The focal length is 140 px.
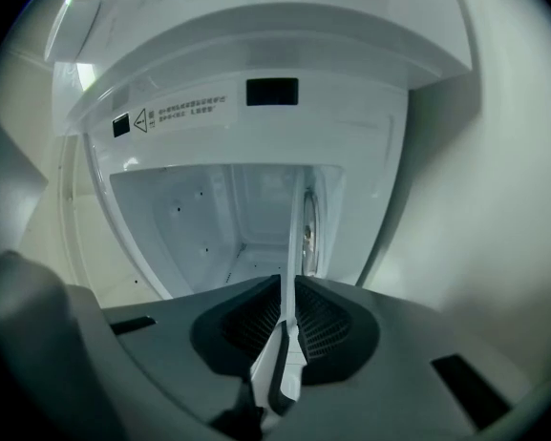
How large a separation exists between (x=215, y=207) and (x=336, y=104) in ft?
1.001

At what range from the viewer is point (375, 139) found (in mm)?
49

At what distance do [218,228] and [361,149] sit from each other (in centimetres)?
32.5

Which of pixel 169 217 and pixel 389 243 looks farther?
pixel 169 217

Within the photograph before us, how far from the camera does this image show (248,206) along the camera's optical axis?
0.373 m

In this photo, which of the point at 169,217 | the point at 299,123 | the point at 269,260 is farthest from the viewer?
the point at 269,260

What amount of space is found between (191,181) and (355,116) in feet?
0.825

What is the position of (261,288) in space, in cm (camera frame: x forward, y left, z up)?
(8.9, 1.0, -4.4)

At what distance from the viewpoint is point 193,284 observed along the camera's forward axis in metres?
0.215

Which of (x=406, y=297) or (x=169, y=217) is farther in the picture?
(x=169, y=217)

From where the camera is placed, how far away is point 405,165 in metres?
0.065

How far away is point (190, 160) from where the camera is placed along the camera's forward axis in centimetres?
6.4

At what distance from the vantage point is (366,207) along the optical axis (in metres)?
0.066

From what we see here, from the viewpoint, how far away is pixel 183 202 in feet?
0.684

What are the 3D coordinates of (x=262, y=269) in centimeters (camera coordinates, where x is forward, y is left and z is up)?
(36.5, 3.6, -12.8)

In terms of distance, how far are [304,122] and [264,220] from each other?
34.6cm

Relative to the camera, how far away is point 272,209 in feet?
1.216

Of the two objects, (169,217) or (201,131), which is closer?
(201,131)

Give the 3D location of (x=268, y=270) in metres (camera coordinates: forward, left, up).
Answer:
(0.364, 0.018, -0.130)

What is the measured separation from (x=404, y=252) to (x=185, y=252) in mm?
264

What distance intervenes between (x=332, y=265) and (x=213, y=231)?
0.906 feet

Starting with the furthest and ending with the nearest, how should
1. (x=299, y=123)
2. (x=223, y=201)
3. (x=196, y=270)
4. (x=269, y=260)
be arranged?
1. (x=269, y=260)
2. (x=223, y=201)
3. (x=196, y=270)
4. (x=299, y=123)

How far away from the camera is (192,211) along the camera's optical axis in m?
0.233
